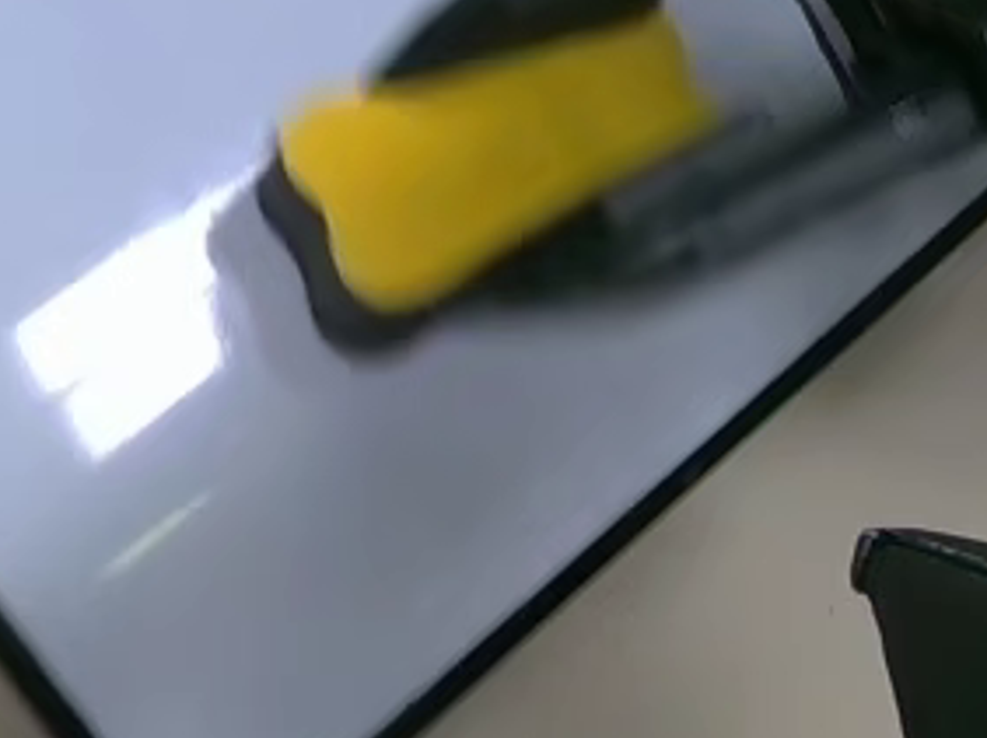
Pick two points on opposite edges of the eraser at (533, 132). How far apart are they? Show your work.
Physical size ≈ 6.0 cm
Endpoints: (293, 253), (684, 58)
Size in pixels = √((684 − 293)² + (253 − 58)²) = 437 px
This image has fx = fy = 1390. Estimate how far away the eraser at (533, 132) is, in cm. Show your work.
Depth = focal length × physical size ÷ size in pixels = 1390 × 6.0 ÷ 437 = 19.1 cm
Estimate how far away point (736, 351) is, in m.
0.224
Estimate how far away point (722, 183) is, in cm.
18.2
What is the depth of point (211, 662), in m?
0.185
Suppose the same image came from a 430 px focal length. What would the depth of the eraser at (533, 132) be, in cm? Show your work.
Depth = focal length × physical size ÷ size in pixels = 430 × 6.0 ÷ 437 = 5.9 cm
